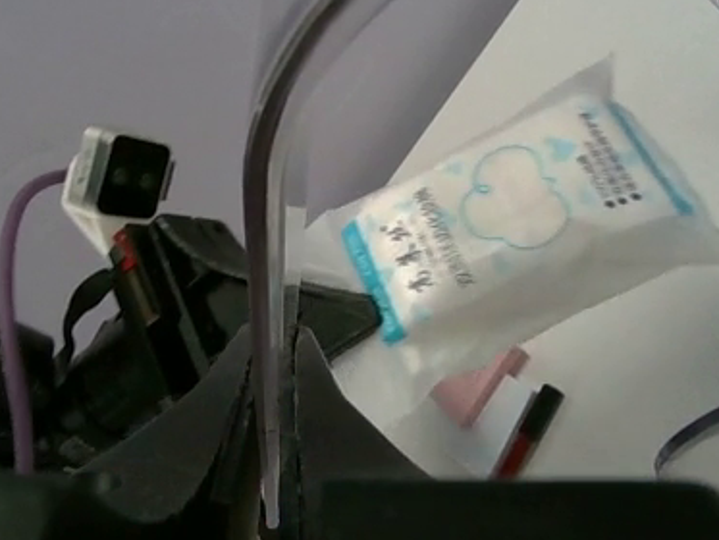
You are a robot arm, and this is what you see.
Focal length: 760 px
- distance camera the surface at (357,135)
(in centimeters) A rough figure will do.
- 78 centimeters
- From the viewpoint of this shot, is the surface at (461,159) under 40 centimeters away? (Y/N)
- Y
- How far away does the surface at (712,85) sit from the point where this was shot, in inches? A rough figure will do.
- 20 inches
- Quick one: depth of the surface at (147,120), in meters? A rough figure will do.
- 0.69 meters
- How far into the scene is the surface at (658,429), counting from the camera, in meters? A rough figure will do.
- 0.47 meters
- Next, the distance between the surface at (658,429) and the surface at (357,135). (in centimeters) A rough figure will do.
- 43 centimeters
